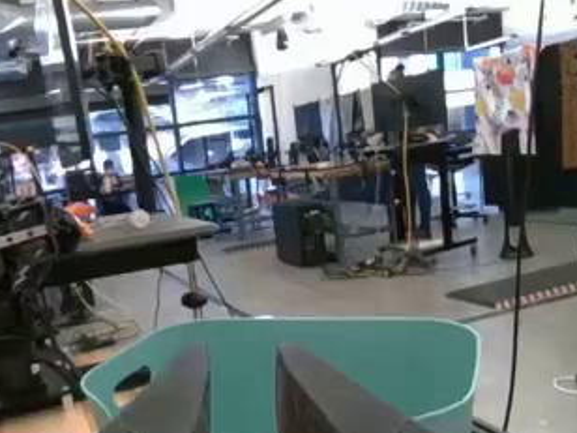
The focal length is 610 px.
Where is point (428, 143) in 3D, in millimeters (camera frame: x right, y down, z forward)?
(907, -478, 4309)

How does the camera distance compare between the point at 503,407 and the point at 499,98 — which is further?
the point at 499,98

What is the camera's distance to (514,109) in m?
4.249

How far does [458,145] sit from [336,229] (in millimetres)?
1014

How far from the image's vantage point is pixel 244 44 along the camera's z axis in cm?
519.9

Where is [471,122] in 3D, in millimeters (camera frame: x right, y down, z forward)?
(1267, -653, 4630)

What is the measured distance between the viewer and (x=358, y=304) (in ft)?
11.667

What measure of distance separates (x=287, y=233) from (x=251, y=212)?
632mm

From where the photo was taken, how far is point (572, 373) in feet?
8.225

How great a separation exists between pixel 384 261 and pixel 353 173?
0.652 meters

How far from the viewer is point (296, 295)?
3839mm

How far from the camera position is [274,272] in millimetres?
4532

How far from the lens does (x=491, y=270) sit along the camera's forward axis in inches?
157.73

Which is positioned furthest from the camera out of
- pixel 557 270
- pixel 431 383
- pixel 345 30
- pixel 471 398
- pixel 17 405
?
pixel 345 30

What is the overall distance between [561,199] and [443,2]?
189.7 centimetres

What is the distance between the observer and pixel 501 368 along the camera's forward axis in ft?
8.425

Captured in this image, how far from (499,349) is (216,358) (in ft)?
8.089

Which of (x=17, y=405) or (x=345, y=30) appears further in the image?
(x=345, y=30)

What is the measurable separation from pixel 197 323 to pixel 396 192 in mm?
3995

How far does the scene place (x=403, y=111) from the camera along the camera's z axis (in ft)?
14.102

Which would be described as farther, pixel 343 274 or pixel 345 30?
pixel 345 30

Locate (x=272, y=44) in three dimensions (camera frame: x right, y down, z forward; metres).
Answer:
(-0.160, -1.429, 5.217)

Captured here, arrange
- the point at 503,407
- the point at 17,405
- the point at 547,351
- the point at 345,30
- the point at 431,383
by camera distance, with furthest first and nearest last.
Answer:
the point at 345,30 > the point at 547,351 > the point at 503,407 > the point at 17,405 > the point at 431,383
